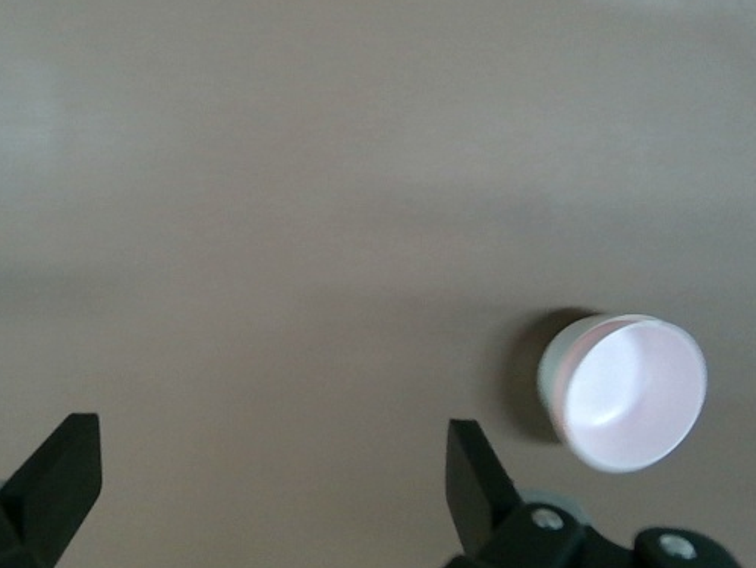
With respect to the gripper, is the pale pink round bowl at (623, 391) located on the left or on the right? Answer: right
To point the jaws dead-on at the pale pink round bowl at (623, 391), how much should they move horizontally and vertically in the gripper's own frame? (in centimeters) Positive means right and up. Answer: [26.5, -9.7]
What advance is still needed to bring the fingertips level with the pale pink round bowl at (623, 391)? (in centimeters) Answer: 30.8
